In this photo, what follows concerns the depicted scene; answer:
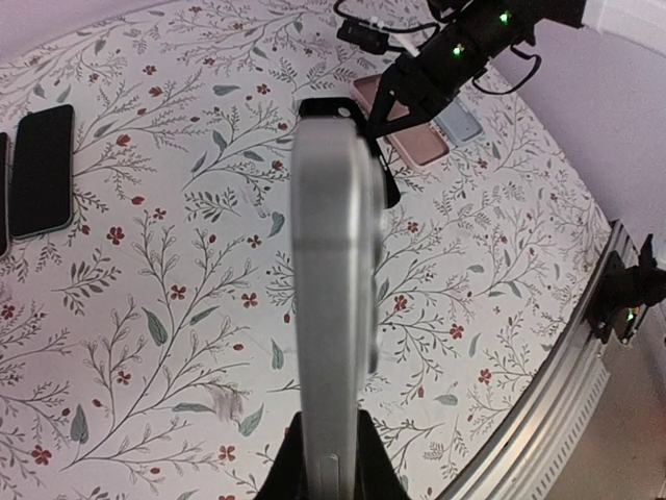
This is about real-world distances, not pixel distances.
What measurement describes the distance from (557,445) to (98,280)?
545 millimetres

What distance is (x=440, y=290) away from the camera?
36.6 cm

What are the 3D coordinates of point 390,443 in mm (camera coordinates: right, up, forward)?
(56, -182, 289)

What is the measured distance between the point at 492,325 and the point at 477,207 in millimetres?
151

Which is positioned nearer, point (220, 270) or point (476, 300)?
point (220, 270)

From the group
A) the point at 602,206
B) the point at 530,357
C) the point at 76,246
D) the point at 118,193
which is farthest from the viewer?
the point at 602,206

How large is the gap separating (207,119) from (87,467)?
0.353 metres

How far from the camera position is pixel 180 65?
365mm

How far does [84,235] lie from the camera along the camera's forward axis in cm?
26.7

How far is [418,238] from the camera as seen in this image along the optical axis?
0.379 meters

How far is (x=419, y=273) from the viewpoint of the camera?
364mm

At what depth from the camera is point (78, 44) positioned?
331 mm

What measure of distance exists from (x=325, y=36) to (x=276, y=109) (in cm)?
18.1

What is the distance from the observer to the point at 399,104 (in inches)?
14.98

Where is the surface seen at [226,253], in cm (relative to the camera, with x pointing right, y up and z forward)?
(-9.2, -0.7, 30.7)

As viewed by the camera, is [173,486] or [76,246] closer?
[173,486]

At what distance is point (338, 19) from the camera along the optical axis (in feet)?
1.618

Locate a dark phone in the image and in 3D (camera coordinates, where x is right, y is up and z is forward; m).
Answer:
[42, 170], at (-0.280, 0.073, 0.261)
